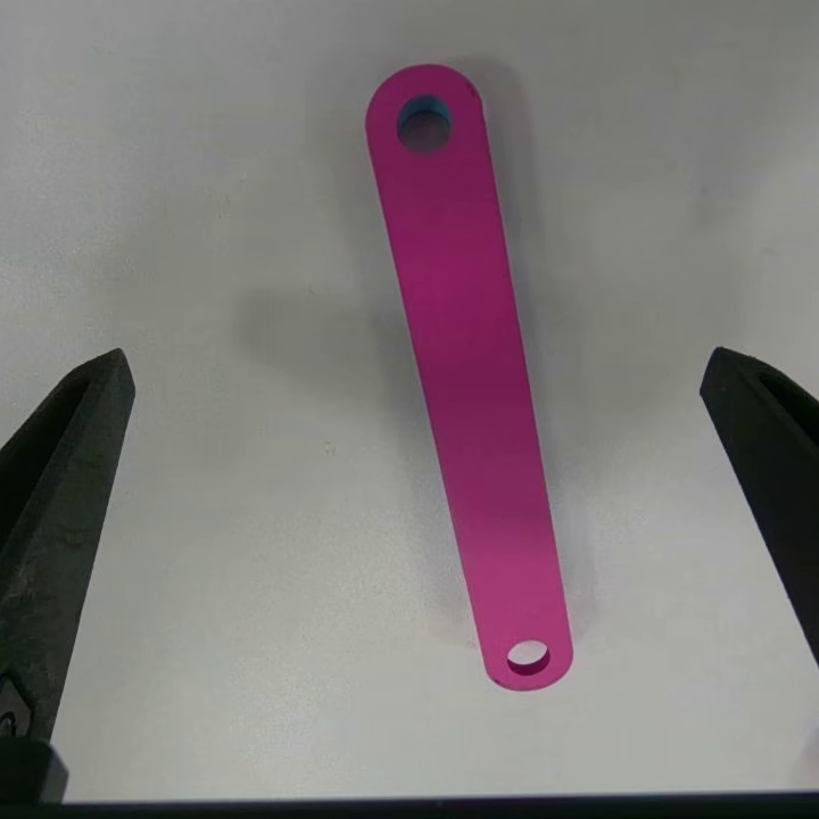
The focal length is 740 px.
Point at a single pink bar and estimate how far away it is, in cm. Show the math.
Pixel: (472, 386)
Opposite edges: (414, 66), (526, 691)
Span in pixels = sqrt((526 - 414)**2 + (691 - 66)**2) = 635 px
Physical span ~ 13.0 cm
Depth = focal length * physical span / span in pixels = 740 * 13.0 / 635 = 15.1 cm
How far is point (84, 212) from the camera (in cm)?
13.8
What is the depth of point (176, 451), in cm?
15.5
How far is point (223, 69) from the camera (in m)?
0.130
